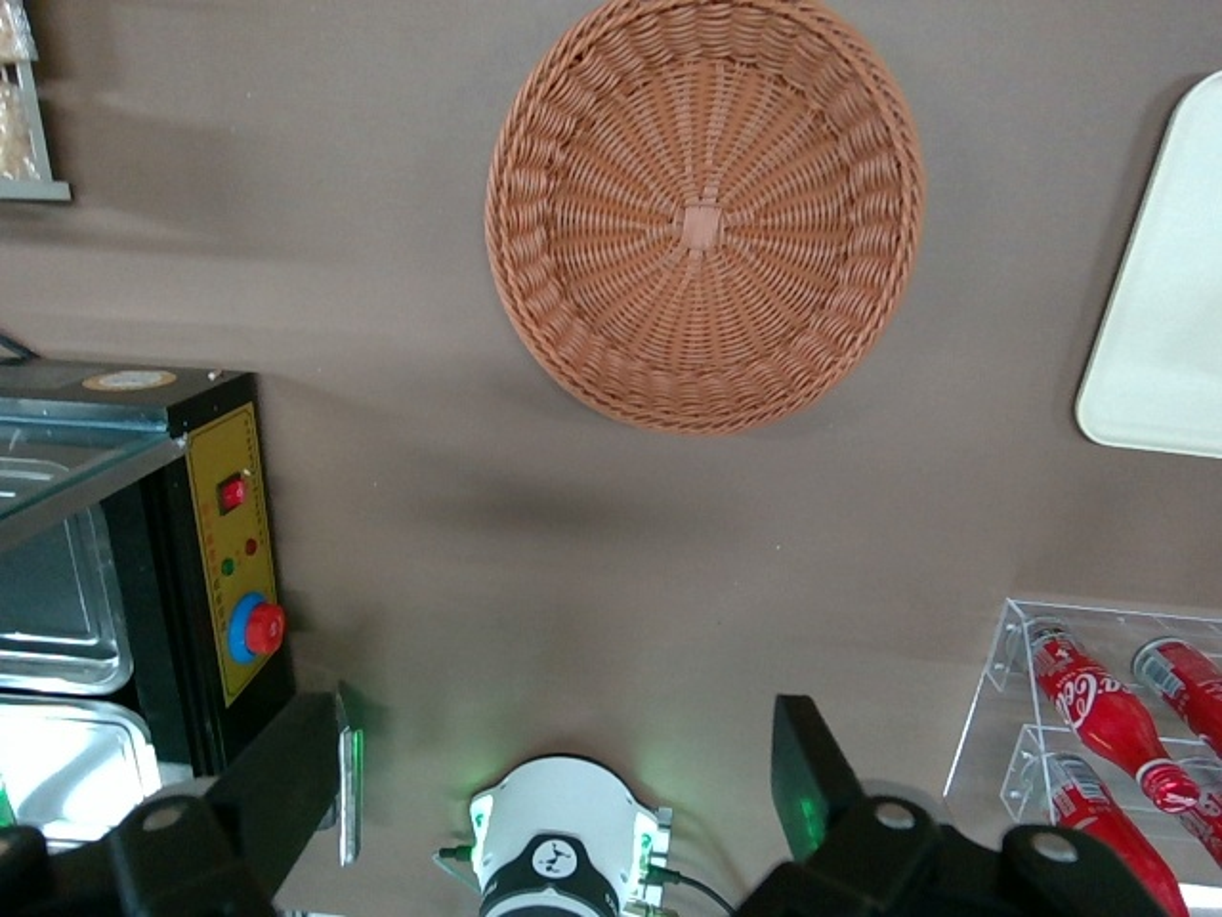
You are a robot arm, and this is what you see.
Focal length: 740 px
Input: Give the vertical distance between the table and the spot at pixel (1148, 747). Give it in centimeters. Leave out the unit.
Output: 14.3
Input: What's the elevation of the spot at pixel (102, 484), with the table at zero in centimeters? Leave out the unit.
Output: 19.4
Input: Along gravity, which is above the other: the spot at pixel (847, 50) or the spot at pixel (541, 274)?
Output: spot at pixel (847, 50)
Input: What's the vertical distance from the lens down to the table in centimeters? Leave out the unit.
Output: 58.1
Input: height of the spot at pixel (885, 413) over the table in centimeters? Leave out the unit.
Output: 0.0
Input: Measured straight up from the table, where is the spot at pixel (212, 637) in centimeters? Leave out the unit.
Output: 11.0
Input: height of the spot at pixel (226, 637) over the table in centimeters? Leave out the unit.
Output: 9.6
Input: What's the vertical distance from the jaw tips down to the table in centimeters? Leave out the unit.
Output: 44.6
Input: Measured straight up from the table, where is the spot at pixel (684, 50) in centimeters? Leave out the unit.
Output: 1.9
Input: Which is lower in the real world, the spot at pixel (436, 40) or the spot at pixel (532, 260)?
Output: spot at pixel (436, 40)
